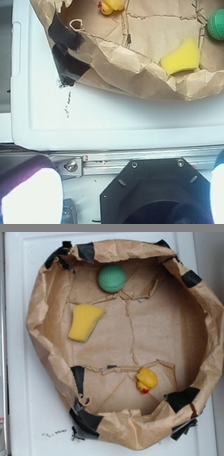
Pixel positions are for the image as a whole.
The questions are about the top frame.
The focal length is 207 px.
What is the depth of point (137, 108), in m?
0.288
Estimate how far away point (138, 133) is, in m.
0.286
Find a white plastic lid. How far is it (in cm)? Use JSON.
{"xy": [159, 123], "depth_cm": 28.6}
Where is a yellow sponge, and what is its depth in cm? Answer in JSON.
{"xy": [183, 58], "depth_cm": 27.1}
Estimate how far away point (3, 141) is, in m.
0.300
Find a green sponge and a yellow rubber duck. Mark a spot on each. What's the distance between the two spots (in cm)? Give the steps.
Green sponge: at (223, 24), depth ≈ 26.3 cm
Yellow rubber duck: at (109, 2), depth ≈ 28.7 cm
Gap across the image ≈ 15.5 cm
Depth gap = 28.7 - 26.3 = 2.4 cm
Distance = √(gap across the image² + depth gap²) = √(15.5² + 2.4²) = 15.7 cm
